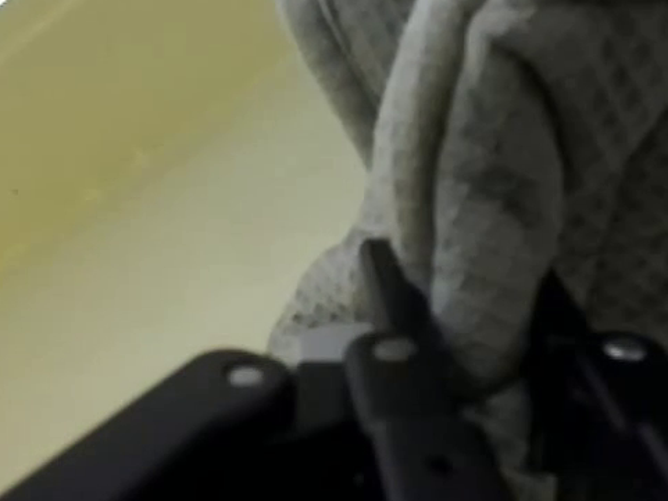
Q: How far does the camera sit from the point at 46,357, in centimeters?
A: 38.9 centimeters
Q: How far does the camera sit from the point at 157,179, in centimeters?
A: 40.4 centimeters
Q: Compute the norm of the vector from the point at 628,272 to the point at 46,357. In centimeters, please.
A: 26.6 centimeters
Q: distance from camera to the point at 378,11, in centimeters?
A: 20.3 centimeters
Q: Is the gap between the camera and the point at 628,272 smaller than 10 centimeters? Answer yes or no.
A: no
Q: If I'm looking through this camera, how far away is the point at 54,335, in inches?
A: 15.4 inches
